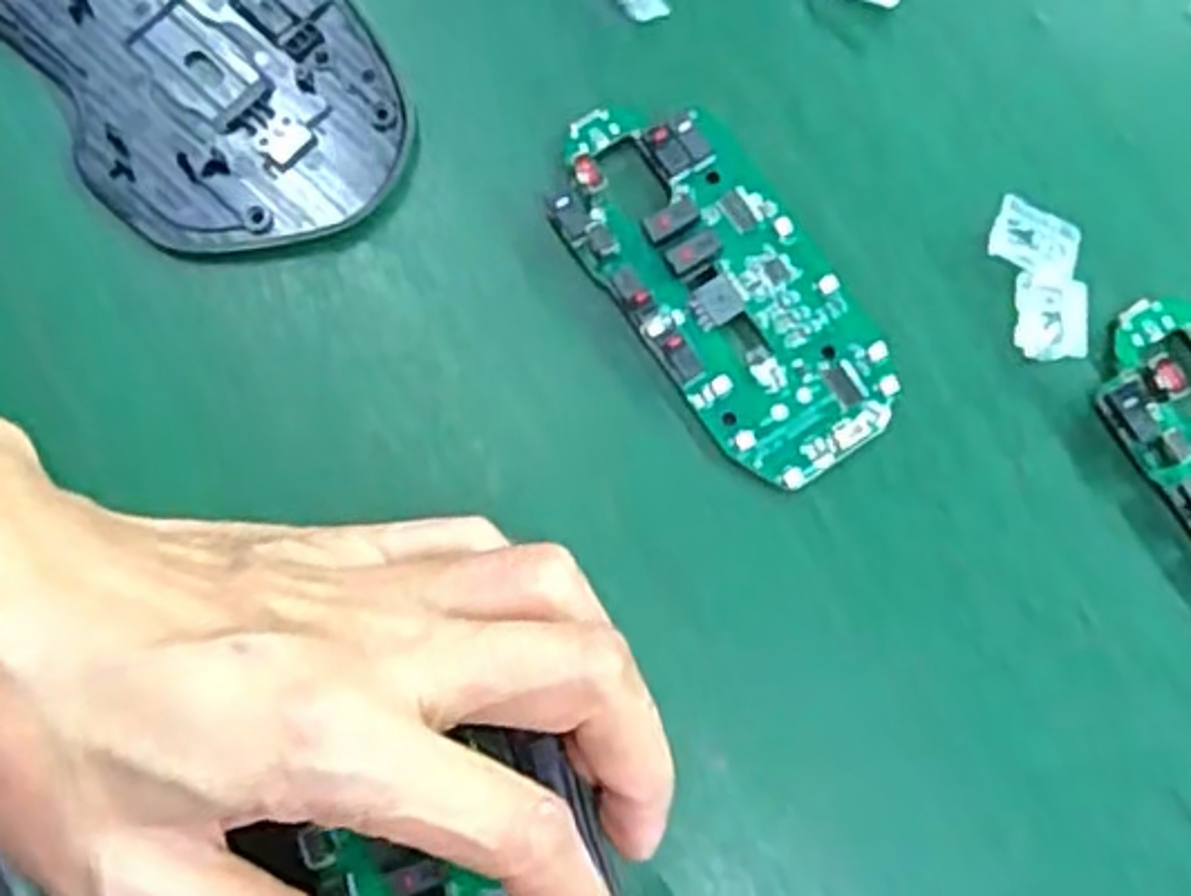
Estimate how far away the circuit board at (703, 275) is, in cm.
29.3
